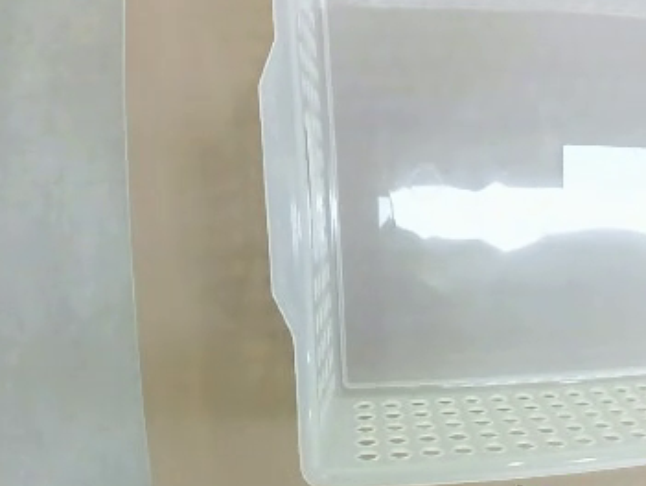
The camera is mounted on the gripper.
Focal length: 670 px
Please determine whether pixel (26, 24) is closer to the camera than the white basket at (308, 326). True or false?
Answer:
False
What's the distance to pixel (282, 398) from the camera position? [cm] Number only.
Answer:
29.9
I want to know how far pixel (276, 247) is from the camera. [cm] Number only.
Answer:
21.9
What is the Euclidean distance between pixel (276, 247) and the white basket at (308, 326)? [cm] Number only.
Answer:
2.9
Estimate how far from the lens pixel (518, 396) is. [cm] Number only.
Answer:
28.2
does pixel (547, 26) exceed 50 cm in distance from the camera
True or false?
Answer:
False
How far does the camera sit from pixel (102, 166)? [cm] Number only.
Answer:
113.7
